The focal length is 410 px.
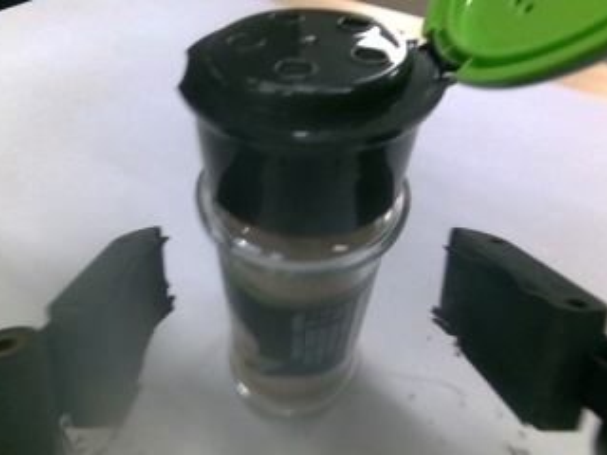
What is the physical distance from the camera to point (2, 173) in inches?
7.73

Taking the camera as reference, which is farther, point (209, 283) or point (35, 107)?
point (35, 107)

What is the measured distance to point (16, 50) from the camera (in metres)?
0.290

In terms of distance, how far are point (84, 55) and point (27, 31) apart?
7.7cm

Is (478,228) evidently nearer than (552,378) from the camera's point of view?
No

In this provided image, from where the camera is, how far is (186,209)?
0.185m

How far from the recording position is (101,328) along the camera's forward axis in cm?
6.5

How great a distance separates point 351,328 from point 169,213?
11.1cm

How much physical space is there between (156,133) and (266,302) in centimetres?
17.3

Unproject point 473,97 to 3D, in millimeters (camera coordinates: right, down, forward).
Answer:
(102, -78, 257)

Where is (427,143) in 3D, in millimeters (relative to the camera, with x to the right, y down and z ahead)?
(65, -45, 225)

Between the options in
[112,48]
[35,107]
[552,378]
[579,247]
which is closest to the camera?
[552,378]

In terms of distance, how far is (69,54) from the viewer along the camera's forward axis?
0.941ft

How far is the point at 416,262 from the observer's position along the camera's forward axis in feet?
0.557

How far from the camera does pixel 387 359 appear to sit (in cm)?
14.1

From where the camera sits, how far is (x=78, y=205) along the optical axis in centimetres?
18.3

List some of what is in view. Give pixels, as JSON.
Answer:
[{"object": "black cap", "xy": [302, 76]}]
